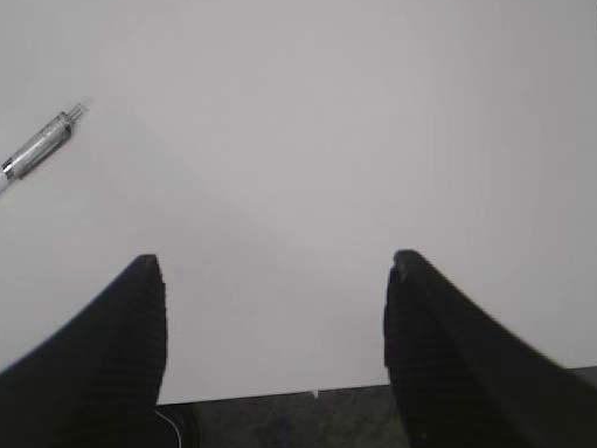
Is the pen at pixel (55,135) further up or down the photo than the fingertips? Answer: In the photo, the pen at pixel (55,135) appears further up.
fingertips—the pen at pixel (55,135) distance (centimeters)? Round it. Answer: My estimate: 29 centimeters.
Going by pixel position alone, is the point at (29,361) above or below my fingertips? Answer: The point at (29,361) appears below the fingertips in the image.
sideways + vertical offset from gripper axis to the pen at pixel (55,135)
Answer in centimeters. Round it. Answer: You'd move 14 centimeters left and 7 centimeters down.
